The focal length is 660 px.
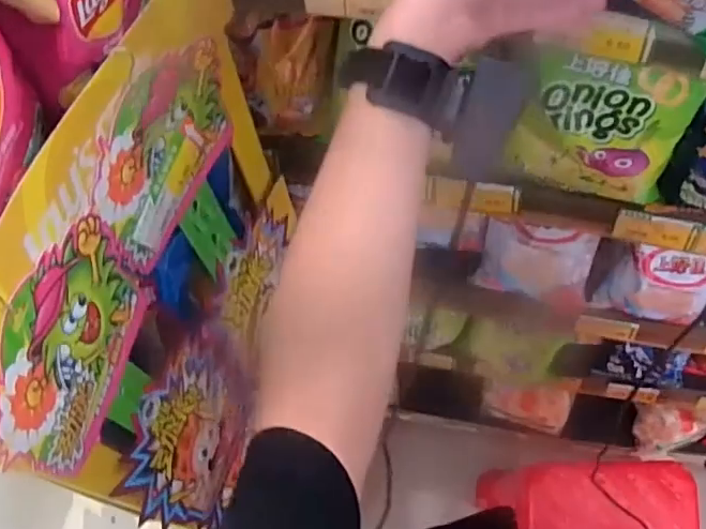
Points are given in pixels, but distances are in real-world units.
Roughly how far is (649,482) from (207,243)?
0.767 metres

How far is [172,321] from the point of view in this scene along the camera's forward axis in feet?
1.752

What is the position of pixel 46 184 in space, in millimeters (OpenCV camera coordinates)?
(-168, -41, 326)

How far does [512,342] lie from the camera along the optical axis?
3.362 feet

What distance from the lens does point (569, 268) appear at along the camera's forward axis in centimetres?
79.7

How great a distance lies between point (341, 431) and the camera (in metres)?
0.323

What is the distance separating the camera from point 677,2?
12.69 inches

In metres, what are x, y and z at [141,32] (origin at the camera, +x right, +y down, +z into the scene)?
(-0.131, -0.131, 0.357)

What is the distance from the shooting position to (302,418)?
1.056 ft

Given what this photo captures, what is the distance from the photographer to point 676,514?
868 mm

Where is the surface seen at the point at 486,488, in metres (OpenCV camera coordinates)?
(0.283, 0.505, 1.401)

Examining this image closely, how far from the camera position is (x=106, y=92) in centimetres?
34.6

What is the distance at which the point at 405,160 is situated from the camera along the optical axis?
341 mm
